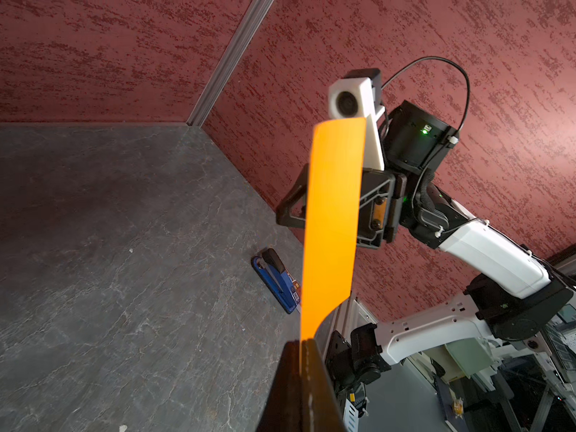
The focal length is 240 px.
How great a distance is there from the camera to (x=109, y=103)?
0.580 metres

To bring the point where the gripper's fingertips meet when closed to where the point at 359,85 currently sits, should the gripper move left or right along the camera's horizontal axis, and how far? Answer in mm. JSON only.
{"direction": "right", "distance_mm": 53}

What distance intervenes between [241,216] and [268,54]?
45.4 cm

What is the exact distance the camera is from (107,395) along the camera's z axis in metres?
0.316

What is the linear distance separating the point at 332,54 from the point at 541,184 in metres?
0.623

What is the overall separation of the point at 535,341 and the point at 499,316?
0.581 meters

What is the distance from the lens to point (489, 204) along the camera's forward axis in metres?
0.624

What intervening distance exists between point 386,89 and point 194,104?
1.960 feet

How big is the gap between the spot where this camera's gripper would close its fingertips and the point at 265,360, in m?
0.445

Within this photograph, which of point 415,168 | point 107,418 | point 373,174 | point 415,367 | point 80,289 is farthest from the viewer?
point 415,367

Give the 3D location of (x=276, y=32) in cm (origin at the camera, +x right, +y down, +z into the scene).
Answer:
(-3.1, -49.1, 68.9)

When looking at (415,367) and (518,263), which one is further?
(415,367)

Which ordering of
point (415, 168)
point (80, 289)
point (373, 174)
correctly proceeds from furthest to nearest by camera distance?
point (80, 289) > point (415, 168) > point (373, 174)

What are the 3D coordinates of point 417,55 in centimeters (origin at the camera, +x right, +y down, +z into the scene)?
(32.5, -37.7, 58.7)

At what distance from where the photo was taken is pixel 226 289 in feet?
1.721

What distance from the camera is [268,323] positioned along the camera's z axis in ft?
1.778

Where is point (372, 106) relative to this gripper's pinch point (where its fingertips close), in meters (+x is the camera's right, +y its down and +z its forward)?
(0.069, -0.140, 0.112)

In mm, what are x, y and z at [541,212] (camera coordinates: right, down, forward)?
(653, -8, 588)

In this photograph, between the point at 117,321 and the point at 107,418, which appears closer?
the point at 107,418

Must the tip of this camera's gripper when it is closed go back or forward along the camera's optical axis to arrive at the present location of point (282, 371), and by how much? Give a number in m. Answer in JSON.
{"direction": "back", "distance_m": 0.019}

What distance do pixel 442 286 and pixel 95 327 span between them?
84.0 cm

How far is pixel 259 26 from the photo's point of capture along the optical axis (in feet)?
2.299

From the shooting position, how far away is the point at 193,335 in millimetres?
425

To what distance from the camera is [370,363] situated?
1.583 feet

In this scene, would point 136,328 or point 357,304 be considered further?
point 357,304

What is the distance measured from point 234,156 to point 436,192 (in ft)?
2.250

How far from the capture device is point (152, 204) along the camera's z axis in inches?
20.93
